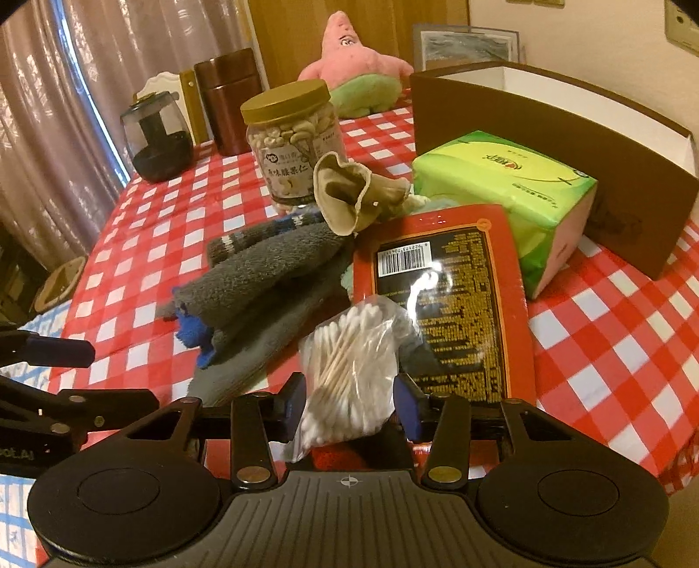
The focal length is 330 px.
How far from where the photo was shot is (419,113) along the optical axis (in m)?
0.35

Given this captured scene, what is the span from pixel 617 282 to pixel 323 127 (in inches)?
12.39

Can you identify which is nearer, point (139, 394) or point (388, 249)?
point (139, 394)

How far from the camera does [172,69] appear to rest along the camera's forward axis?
1.02 m

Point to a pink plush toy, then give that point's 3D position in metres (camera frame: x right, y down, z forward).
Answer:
(350,57), at (0.002, -0.434, 0.462)

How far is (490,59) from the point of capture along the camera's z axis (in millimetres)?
467

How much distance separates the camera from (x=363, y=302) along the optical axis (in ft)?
0.62

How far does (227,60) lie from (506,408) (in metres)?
0.59

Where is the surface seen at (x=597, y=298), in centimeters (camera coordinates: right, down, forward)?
(21.0, -0.3, 21.7)

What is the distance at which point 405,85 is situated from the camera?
565 mm

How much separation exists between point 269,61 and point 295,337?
2.012 feet

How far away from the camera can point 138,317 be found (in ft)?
0.94

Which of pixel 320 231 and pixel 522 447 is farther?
pixel 320 231

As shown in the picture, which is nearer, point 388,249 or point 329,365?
point 329,365

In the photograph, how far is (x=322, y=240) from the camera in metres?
0.21

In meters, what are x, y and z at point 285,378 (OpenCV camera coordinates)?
(-0.045, 0.054, 0.224)

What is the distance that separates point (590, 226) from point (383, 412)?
273mm

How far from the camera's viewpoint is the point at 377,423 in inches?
6.47
